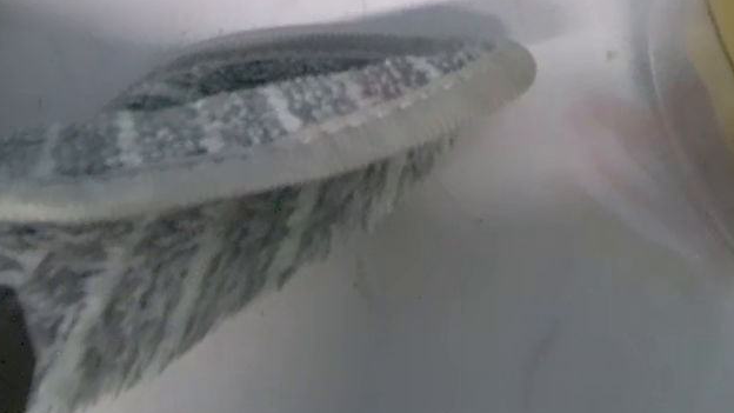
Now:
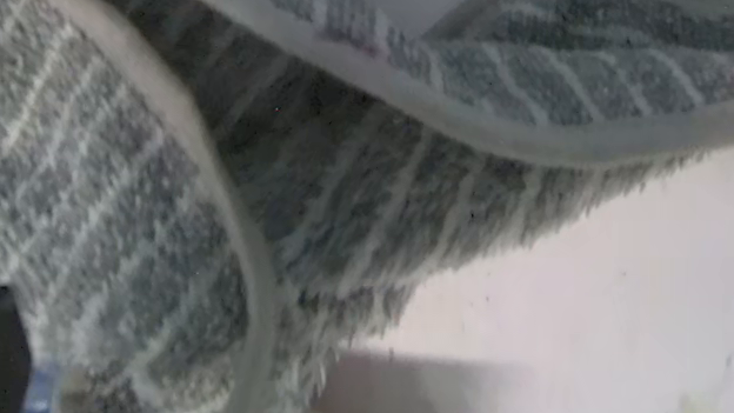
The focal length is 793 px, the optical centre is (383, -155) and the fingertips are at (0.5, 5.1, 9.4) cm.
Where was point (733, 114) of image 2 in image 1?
[337, 134]
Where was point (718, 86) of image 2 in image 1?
[320, 104]
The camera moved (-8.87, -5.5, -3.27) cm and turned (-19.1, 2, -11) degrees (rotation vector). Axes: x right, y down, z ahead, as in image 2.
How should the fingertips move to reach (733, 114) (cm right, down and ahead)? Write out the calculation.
Same point in image 1: (337, 134)
Lens distortion: small
With the camera's turn undone = (337, 134) rotated by (19.1, -2, 11) degrees = (286, -156)
Parallax in x = 286 - 733 = -447 px
Pixels from centre = 286 - 383 = -97 px
Depth = (focal length * move right - pixels from centre * move ahead) / parallax = (793 * (-8.87) - (-97) * (-3.27)) / (-447) = (-7033.91 - 317.19) / (-447) = -7351.1 / (-447) = 16.4 cm
Right of the camera ~ 7.2 cm
Down from the camera ~ 5.2 cm
Offset = (right, down, depth) - fingertips = (7.2, 5.2, 16.4) - (0.5, 5.1, 9.4) = (6.7, 0.1, 7.0) cm
Is that point where the fingertips would close? no
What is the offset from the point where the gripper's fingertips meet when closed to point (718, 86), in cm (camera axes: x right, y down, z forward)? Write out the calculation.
Same point in image 1: (320, 104)
Lens distortion: small
With the camera's turn undone = (320, 104) rotated by (19.1, -2, 11) degrees = (274, -185)
Parallax in x = 274 - 718 = -444 px
Pixels from centre = 274 - 383 = -109 px
Depth = (focal length * move right - pixels from centre * move ahead) / parallax = (793 * (-8.87) - (-109) * (-3.27)) / (-444) = (-7033.91 - 356.43) / (-444) = -7390.34 / (-444) = 16.6 cm
Right of the camera ~ 7.0 cm
Down from the camera ~ 4.7 cm
Offset = (right, down, depth) - fingertips = (7.0, 4.7, 16.6) - (0.5, 5.1, 9.4) = (6.5, -0.4, 7.2) cm
Is that point where the fingertips would close? no
